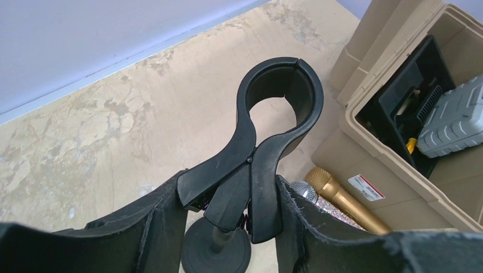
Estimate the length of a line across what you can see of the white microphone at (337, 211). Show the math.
Physical size ≈ 15.3 cm
Edge pixels: (293, 182), (363, 229)
Size in pixels = √((363 − 293)² + (229 − 182)²) = 84 px
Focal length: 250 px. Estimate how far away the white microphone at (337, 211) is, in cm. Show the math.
Depth = focal length × physical size / size in pixels = 250 × 15.3 / 84 = 45.5 cm
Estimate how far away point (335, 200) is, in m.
0.432
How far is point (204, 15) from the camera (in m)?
0.601
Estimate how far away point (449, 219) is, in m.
0.314
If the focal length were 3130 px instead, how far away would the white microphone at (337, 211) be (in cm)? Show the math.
Depth = focal length × physical size / size in pixels = 3130 × 15.3 / 84 = 570.1 cm
